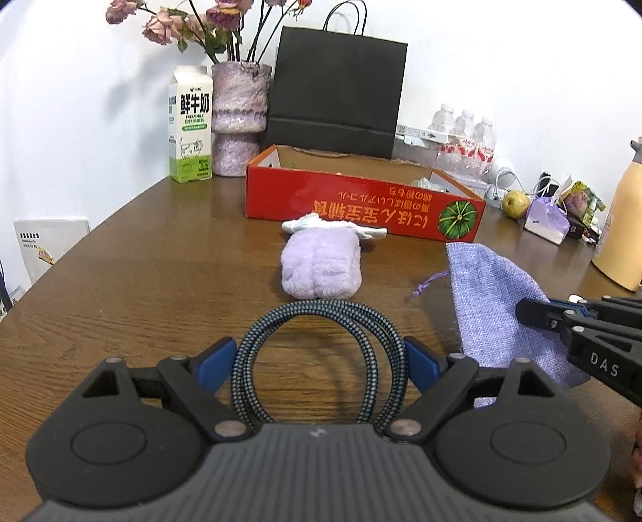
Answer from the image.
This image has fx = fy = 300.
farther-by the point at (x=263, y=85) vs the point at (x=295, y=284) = 28.8 centimeters
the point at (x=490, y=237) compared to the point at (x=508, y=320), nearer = The point at (x=508, y=320)
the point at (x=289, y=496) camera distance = 4.0 centimeters
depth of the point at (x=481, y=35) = 51.4 centimeters
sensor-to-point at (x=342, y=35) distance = 45.1 centimeters
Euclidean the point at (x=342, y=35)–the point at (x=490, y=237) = 46.8 centimeters
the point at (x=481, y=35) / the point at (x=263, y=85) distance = 58.5 centimeters
